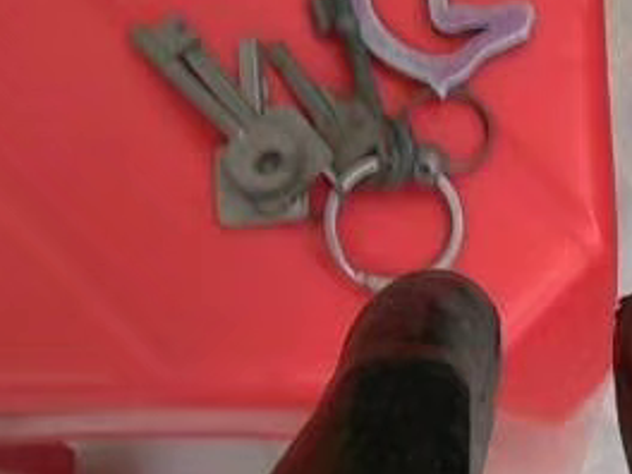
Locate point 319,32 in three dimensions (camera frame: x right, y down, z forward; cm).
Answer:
(0.2, -5.4, 26.1)

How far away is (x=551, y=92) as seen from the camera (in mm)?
245

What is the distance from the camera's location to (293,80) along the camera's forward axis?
0.25 metres

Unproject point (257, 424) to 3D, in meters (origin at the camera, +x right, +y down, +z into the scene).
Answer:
(-0.014, 0.047, 0.249)

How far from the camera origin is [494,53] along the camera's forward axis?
0.25 metres

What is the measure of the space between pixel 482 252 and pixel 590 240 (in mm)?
27

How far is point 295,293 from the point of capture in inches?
9.47

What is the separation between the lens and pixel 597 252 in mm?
233

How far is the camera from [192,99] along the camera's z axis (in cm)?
25.6

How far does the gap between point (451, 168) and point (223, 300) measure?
0.07 metres

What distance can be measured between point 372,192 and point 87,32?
0.296ft

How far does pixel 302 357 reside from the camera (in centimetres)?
23.6

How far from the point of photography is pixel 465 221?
0.24 metres

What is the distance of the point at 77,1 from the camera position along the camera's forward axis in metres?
0.28

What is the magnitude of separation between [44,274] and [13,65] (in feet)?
0.19

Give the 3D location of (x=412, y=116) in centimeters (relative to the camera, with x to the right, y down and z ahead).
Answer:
(2.5, -3.1, 24.9)

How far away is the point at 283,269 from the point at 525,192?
6.3 cm

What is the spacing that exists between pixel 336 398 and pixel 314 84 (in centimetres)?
18.4
